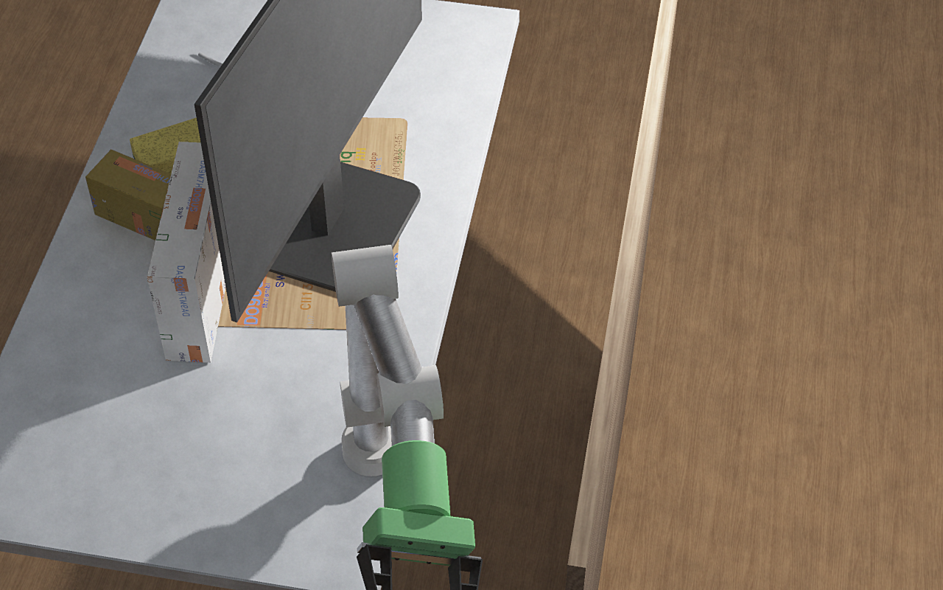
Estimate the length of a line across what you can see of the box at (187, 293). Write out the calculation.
Actual span ≈ 23.3 cm
Edges: (169, 184), (199, 361)
Span in the image = √((199 - 169)² + (361 - 184)²) = 180 px
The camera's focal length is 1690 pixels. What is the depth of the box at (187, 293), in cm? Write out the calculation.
Distance from the camera = focal length × actual span / span in the image = 1690 × 23.3 / 180 = 218.8 cm
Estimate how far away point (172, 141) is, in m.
2.417
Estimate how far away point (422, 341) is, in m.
2.232
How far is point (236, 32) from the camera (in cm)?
261.7
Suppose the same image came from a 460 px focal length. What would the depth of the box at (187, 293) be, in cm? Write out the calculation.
Distance from the camera = focal length × actual span / span in the image = 460 × 23.3 / 180 = 59.5 cm
